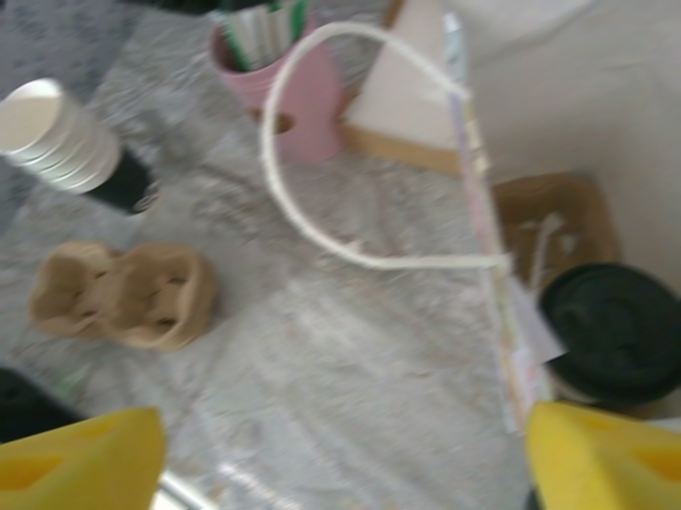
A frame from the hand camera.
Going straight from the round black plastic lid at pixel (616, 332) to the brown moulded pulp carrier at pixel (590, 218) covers 15.2 centimetres.
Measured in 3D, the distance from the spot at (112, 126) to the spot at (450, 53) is 60.8 centimetres.
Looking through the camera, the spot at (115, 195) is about 52.3 centimetres away.
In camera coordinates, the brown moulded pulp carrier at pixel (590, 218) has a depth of 37.7 centimetres.
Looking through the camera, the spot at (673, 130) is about 26.0 centimetres away.
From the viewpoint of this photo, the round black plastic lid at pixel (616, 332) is 25.7 centimetres away.
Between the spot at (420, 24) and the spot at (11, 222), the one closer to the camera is the spot at (420, 24).
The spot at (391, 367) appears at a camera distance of 42.3 centimetres.
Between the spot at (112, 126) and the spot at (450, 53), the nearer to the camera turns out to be the spot at (450, 53).
